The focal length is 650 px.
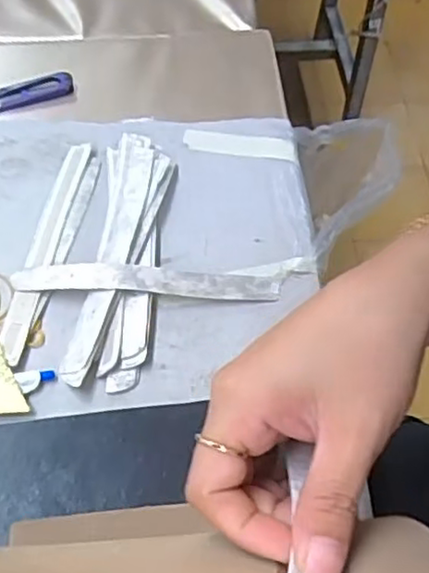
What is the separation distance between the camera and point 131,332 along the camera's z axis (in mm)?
419

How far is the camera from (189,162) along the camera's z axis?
0.51m

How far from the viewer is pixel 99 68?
1.834 ft

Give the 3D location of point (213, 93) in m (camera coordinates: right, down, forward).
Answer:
(-0.004, -0.161, 0.581)

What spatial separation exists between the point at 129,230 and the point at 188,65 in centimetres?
20.4

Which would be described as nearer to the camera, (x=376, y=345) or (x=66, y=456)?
(x=376, y=345)

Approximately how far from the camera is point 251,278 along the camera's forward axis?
0.46 m

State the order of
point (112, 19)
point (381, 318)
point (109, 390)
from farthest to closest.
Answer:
point (112, 19), point (109, 390), point (381, 318)

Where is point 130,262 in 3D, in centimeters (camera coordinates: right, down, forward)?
(-5.6, -1.5, 43.5)

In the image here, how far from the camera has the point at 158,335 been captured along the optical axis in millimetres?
430

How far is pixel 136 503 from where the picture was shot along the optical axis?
13.78 inches

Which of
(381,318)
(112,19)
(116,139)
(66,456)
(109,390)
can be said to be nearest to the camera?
(381,318)

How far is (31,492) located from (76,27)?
414mm

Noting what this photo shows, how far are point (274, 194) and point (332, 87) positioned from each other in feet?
4.03

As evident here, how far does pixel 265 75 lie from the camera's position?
580 mm

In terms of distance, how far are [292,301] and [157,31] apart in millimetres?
287

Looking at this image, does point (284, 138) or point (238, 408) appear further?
point (284, 138)

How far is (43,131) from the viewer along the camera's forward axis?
508 mm

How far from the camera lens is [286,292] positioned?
1.501ft

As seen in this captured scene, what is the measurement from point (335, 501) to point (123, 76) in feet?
1.45

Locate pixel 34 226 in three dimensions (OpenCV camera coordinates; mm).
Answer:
(-129, -43, 462)

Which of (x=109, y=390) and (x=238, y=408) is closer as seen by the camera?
(x=238, y=408)

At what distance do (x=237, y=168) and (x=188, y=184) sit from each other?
0.04 m
